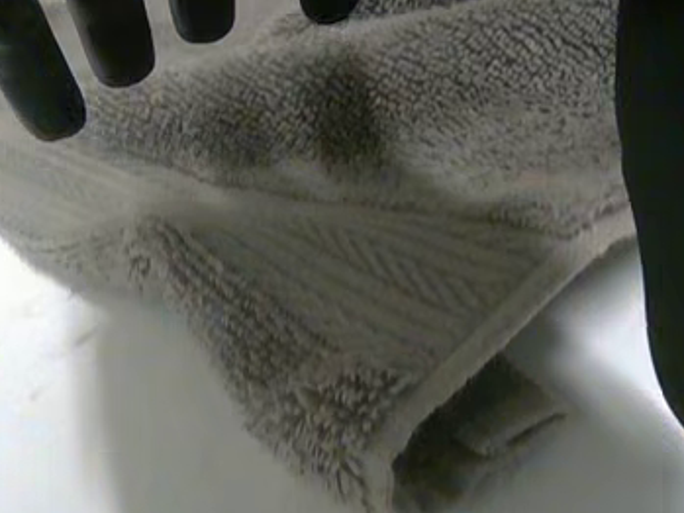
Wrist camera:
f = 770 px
Query: For this photo, is pixel (73, 404) or pixel (89, 308) closer to the camera? Tell me briefly.
Result: Pretty sure it's pixel (73, 404).
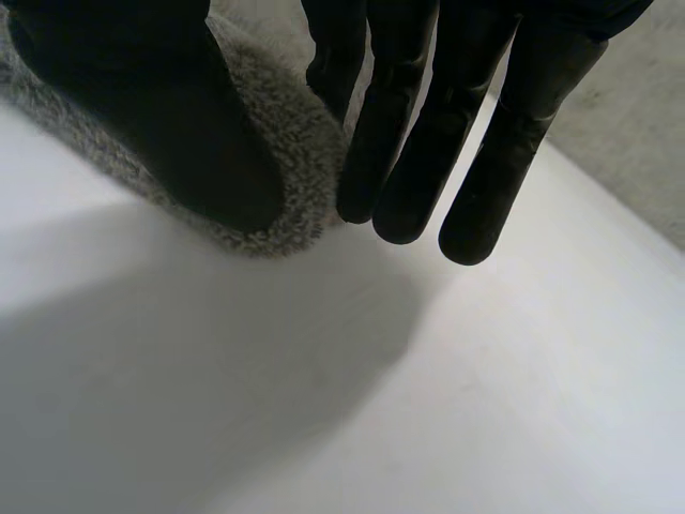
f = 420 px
Query: For this photo, is pixel (538, 239) or pixel (656, 198) closer to the camera? Tell me briefly.
Result: Pretty sure it's pixel (538, 239).
